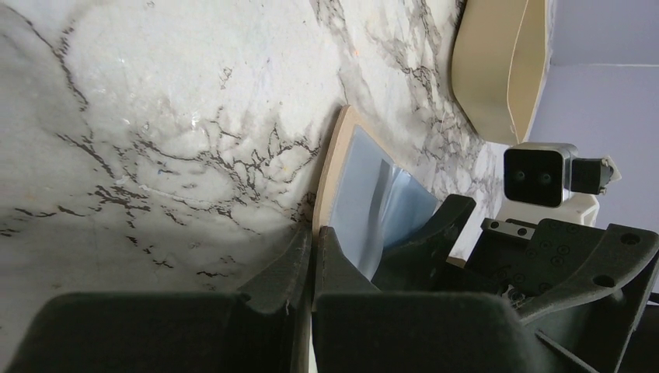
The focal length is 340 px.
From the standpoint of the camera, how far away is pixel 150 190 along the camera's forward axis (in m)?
0.094

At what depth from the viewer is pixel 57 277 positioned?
0.080 metres

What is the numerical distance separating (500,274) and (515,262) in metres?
0.013

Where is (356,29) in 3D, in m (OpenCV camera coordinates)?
(0.011, -0.073, 0.151)

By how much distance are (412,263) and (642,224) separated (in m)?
0.698

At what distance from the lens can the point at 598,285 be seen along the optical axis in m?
0.161

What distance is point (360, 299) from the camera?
3.4 cm

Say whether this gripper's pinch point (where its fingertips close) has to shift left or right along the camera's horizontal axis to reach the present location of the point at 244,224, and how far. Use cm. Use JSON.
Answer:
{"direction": "left", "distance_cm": 2.6}

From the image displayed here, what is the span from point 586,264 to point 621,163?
2.322 feet

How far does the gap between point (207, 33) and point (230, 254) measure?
2.90 inches

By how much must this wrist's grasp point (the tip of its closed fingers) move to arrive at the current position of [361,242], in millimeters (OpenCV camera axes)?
(24, 10, 41)

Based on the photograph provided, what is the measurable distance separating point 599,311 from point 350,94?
164 millimetres

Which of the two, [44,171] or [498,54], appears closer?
[44,171]

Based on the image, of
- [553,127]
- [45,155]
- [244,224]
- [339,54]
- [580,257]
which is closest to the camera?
[45,155]

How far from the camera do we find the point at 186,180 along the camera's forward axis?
4.00 inches

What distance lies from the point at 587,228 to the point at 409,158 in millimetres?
114

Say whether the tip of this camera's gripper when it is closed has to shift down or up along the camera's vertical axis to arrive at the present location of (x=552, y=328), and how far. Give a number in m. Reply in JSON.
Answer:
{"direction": "down", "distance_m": 0.044}

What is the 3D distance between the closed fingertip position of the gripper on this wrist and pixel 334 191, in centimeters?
2.1

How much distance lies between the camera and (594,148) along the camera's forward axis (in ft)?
2.364

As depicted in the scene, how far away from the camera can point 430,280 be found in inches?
9.12

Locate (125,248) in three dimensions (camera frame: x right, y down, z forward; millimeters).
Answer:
(-57, 16, 92)

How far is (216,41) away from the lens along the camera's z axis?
0.323ft

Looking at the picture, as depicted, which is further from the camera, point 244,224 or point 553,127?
point 553,127

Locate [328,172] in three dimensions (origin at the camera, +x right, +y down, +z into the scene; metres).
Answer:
(-0.002, -0.008, 0.147)

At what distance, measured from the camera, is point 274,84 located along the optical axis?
12.0cm

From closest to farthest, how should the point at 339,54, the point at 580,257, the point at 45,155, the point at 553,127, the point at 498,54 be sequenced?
the point at 45,155 → the point at 339,54 → the point at 580,257 → the point at 498,54 → the point at 553,127

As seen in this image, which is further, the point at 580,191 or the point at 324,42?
the point at 580,191
